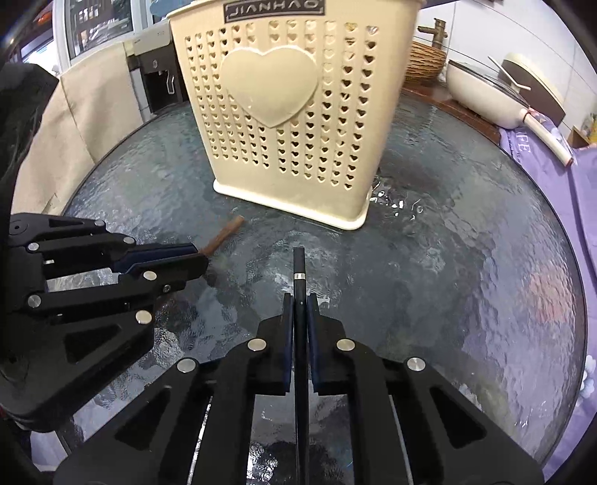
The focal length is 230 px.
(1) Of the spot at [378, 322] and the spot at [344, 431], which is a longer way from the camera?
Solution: spot at [378, 322]
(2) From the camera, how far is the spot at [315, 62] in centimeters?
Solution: 8.3
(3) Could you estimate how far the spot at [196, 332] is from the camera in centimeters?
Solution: 12.1
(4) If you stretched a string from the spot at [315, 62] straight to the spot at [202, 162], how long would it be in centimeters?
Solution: 18.2
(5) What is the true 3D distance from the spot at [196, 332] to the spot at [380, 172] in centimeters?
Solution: 21.3
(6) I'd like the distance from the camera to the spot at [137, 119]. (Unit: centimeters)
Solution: 73.9
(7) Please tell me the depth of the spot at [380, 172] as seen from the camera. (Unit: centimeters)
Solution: 21.5
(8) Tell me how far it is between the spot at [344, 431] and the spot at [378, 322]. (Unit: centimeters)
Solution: 6.8
